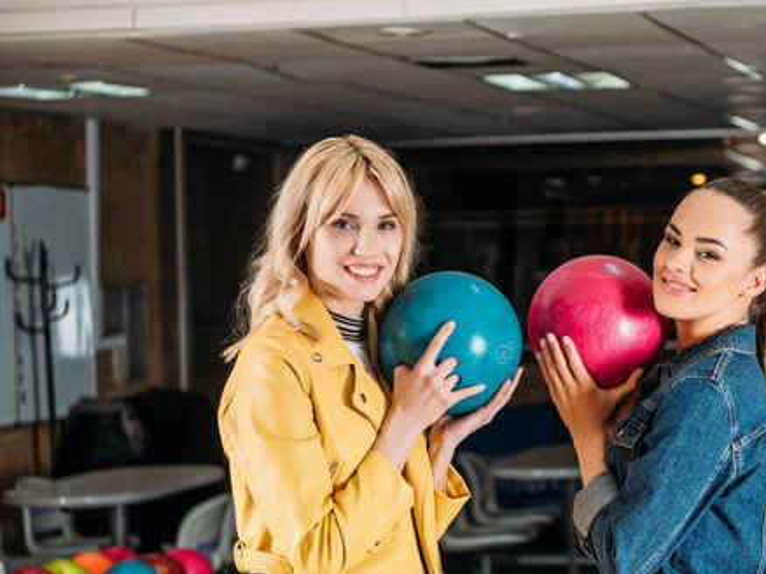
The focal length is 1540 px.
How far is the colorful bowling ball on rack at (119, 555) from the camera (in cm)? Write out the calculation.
Opposite edges: (103, 555), (133, 549)
Real span ≈ 10.1 cm
Span in pixels = √((133 - 103)² + (555 - 549)²) = 31 px
Distance from the camera = focal length · real span / span in pixels = 1540 · 10.1 / 31 = 501.7 cm
